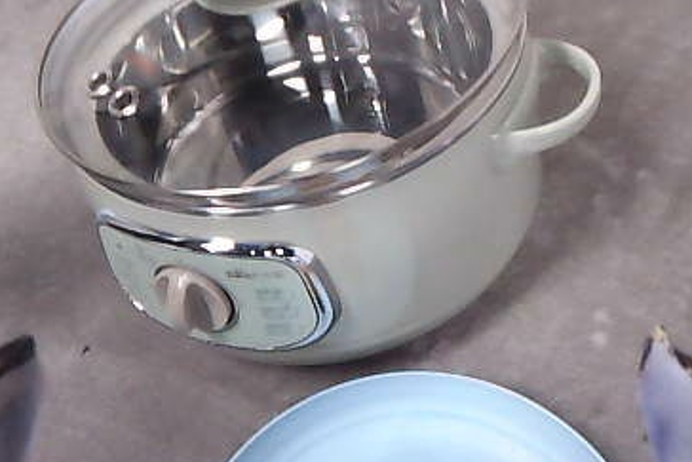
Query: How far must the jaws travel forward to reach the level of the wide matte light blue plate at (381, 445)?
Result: roughly 222 millimeters
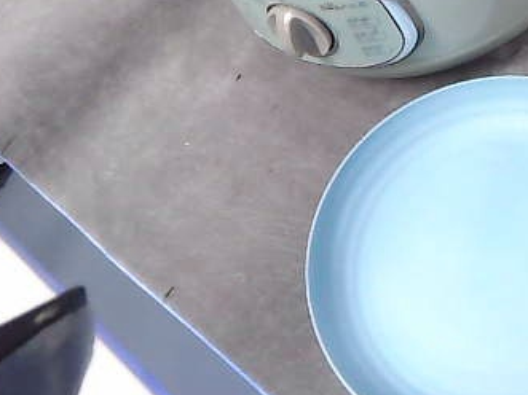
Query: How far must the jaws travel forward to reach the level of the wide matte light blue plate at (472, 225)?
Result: roughly 241 millimeters
